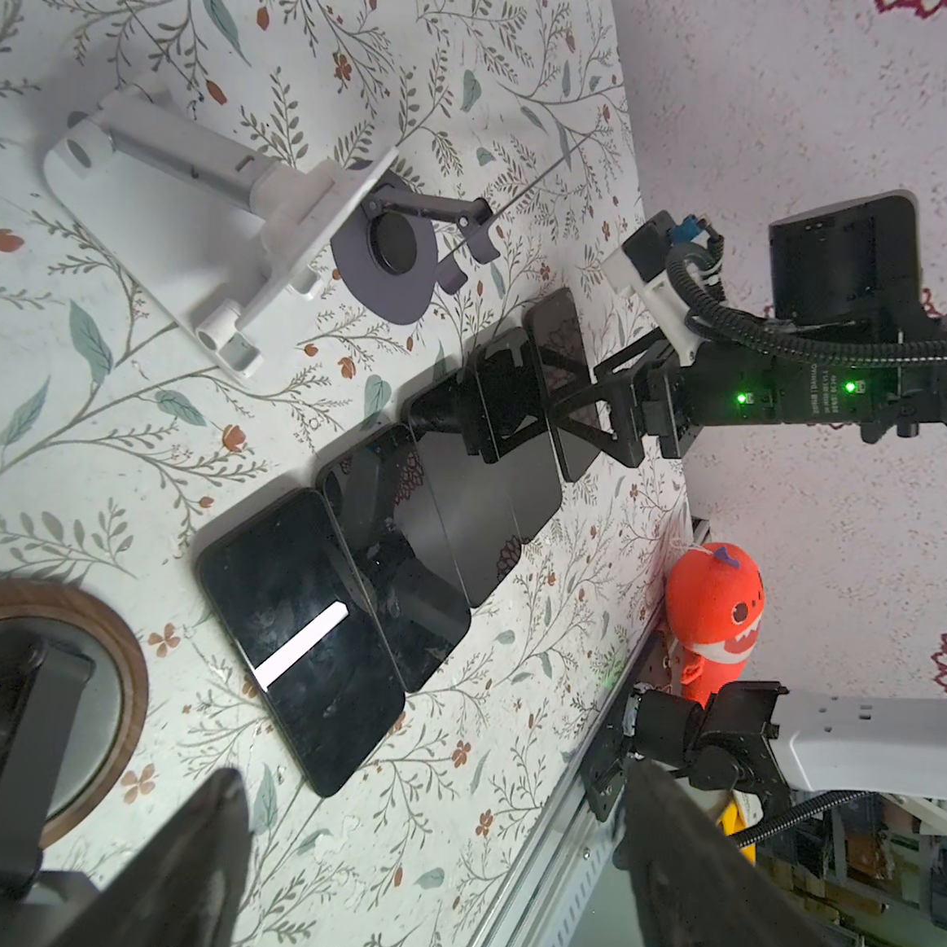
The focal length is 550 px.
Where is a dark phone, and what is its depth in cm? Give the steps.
Location: (275, 575)
Endpoints: (252, 676), (371, 611)
Span in the image = √((371 - 252)² + (676 - 611)²) = 136 px
Real span ≈ 7.0 cm
Distance = focal length × real span / span in the image = 550 × 7.0 / 136 = 28.3 cm
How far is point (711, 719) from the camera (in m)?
0.50
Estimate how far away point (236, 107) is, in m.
0.26
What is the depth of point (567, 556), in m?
0.49
